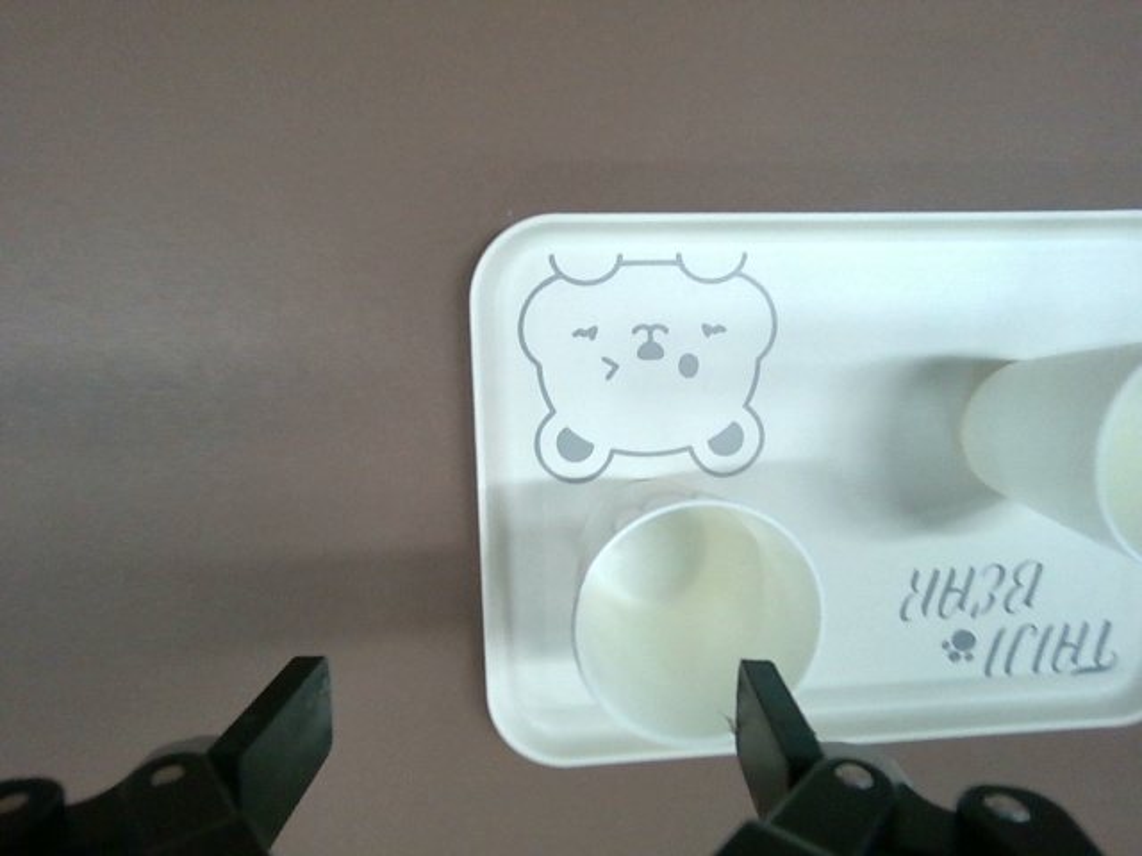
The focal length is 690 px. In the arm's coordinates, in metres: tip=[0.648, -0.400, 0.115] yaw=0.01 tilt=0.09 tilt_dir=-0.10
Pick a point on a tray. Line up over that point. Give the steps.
Tray: at (857, 321)
Going straight down, the gripper lands at: (526, 560)
Error right in the image ≈ 0.138 m
Error up in the image ≈ 0.095 m
Image right, in the arm's axes = (cos(yaw), sin(yaw)) = (cos(0.01), sin(0.01)) = (1.000, 0.010)
Image up, in the arm's axes = (-sin(yaw), cos(yaw)) = (-0.010, 1.000)
Move = error right * image right + error up * image up = 0.138 * (1.000, 0.010) + 0.095 * (-0.010, 1.000) = (0.137, 0.096) m
Goal = tip + move = (0.648, -0.400) + (0.137, 0.096) = (0.785, -0.304) m
Distance to move = sqrt(0.137^2 + 0.096^2) = 0.167 m
Lined up before the move (within 0.02 m)? 0.167 >= 0.02, so no
